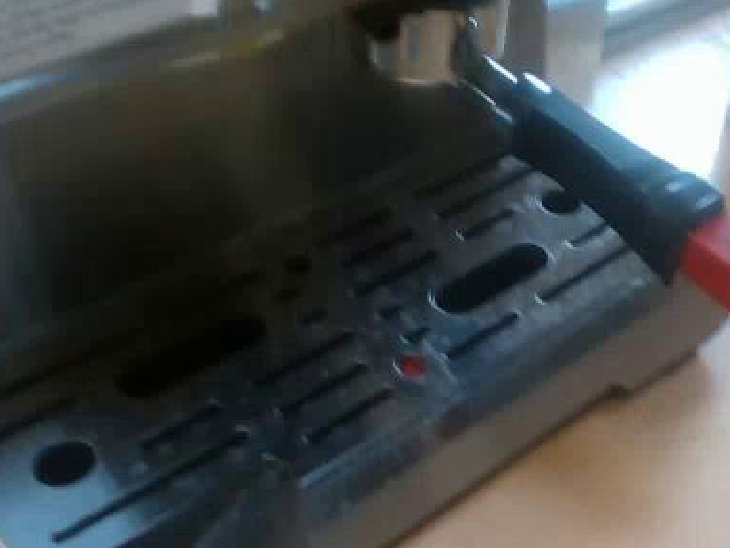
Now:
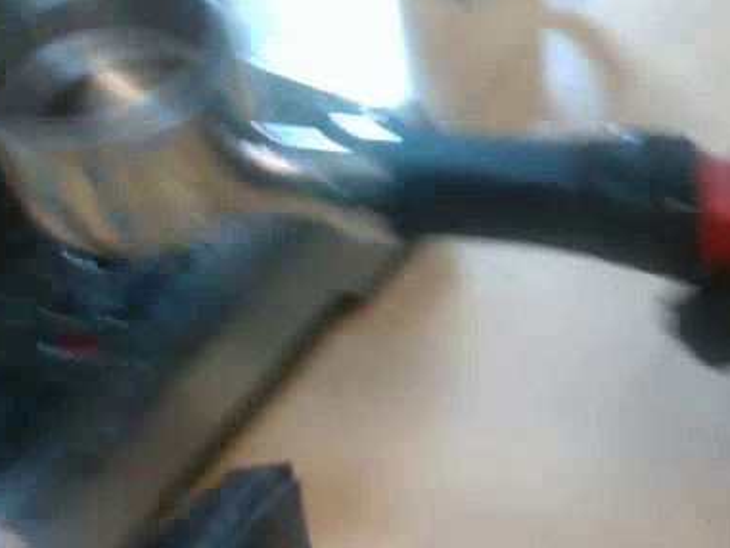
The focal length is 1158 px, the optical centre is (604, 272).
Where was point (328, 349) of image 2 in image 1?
[590, 428]
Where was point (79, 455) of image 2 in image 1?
[396, 453]
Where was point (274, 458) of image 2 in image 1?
[524, 505]
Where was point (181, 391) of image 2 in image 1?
[479, 428]
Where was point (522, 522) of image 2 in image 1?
out of view
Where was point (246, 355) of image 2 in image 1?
[532, 414]
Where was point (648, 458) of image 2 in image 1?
out of view
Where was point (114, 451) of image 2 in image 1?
[420, 458]
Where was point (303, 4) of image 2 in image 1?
[647, 129]
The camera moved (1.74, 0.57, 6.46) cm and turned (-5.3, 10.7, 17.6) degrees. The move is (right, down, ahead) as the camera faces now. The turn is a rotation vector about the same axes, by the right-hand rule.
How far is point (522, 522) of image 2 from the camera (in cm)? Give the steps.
Same point in image 1: out of view, so can't triangulate
Depth by eye ≈ 38.3 cm
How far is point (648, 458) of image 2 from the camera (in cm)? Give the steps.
Same point in image 1: out of view, so can't triangulate
Depth by eye ≈ 40.3 cm
